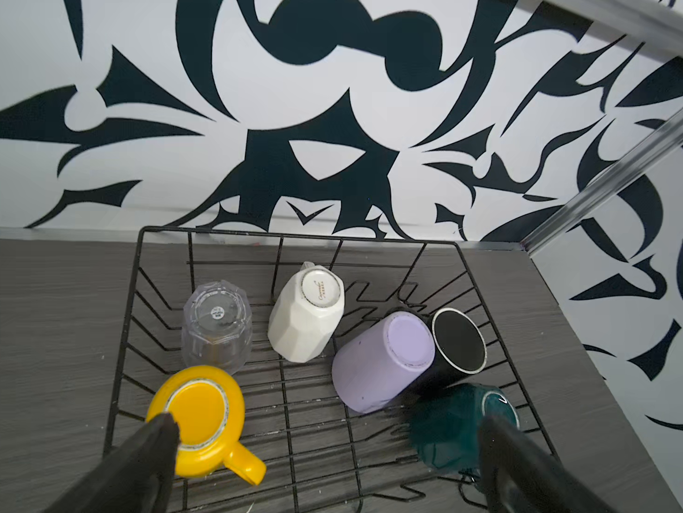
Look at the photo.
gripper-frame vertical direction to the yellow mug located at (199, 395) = down
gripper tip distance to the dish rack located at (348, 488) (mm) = 345
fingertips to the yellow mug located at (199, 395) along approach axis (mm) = 121
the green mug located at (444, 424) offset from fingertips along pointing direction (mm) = 168
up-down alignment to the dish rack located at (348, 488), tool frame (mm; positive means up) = -309
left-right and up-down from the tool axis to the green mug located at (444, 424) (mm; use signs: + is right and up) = 137, -225
